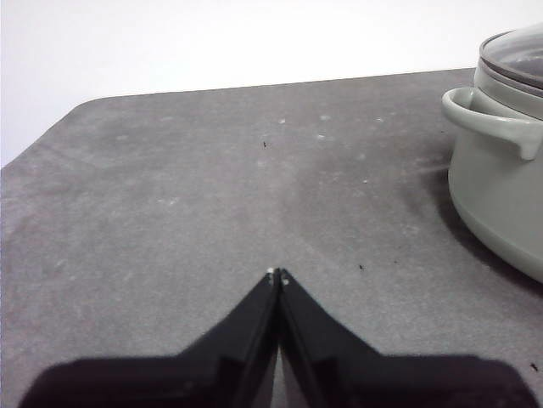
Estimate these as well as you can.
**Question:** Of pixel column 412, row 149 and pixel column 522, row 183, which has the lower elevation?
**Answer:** Pixel column 412, row 149.

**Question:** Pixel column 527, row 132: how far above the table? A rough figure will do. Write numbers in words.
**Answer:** One hundred sixteen millimetres.

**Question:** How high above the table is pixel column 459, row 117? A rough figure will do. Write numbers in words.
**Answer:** One hundred eighteen millimetres.

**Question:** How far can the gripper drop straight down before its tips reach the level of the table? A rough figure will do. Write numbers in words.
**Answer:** One hundred eighteen millimetres.

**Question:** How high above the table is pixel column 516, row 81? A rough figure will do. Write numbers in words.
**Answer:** One hundred thirty-six millimetres.

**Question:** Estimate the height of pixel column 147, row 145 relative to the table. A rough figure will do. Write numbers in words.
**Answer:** Zero millimetres.

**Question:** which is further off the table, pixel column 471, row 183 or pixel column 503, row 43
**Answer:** Pixel column 503, row 43.

